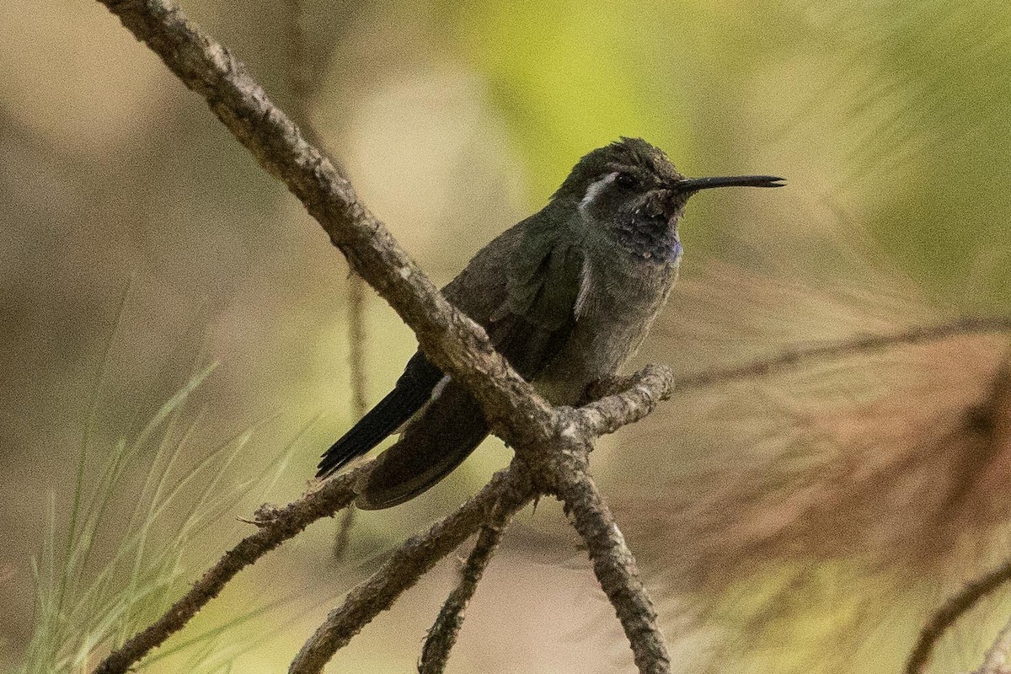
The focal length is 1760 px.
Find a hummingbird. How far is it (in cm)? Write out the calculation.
Pixel: (542, 312)
Endpoints: (357, 497), (681, 173)
Apparent size = sqrt((681 - 357)^2 + (497 - 173)^2) = 458 px
Real size ≈ 9.5 cm
Depth = focal length * real size / apparent size = 1760 * 9.5 / 458 = 36.5 cm
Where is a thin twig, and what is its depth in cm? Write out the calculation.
Pixel: (355, 389)
Endpoints: (339, 561), (359, 276)
Apparent size = sqrt((359 - 339)^2 + (561 - 276)^2) = 286 px
Real size ≈ 5.8 cm
Depth = focal length * real size / apparent size = 1760 * 5.8 / 286 = 35.7 cm
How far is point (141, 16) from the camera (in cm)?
22.3
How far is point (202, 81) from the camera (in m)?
0.225
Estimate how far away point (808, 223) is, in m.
0.346
